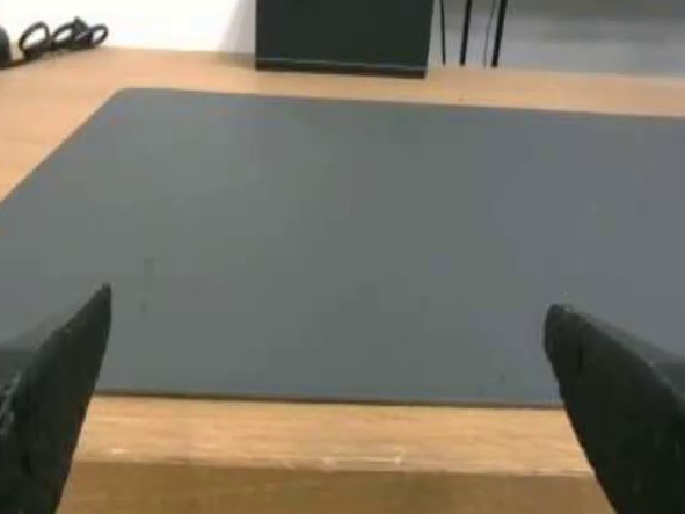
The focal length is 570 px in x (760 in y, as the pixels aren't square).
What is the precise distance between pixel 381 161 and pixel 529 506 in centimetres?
23.2

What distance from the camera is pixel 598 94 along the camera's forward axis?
0.658 metres

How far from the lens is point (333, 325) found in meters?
0.208

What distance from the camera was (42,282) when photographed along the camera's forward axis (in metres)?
0.212

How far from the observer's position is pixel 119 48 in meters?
0.729

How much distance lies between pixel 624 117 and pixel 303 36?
0.326 m

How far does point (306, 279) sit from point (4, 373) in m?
0.154

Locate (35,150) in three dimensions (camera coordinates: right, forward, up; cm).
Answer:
(-19.6, 34.6, 5.2)

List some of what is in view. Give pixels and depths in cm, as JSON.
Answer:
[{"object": "bare mat", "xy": [422, 227], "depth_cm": 28.9}]

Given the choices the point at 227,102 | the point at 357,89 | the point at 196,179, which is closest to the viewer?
the point at 196,179

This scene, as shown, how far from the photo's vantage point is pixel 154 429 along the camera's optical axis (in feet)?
0.521

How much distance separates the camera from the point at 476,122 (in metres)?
0.484

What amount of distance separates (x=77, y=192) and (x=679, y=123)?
508mm

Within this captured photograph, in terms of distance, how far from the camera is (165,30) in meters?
0.751

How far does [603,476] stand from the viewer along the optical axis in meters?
0.110

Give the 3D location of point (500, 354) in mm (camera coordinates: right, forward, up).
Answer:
(55, 204, -26)

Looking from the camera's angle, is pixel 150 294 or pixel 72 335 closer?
pixel 72 335

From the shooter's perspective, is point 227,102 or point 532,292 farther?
point 227,102
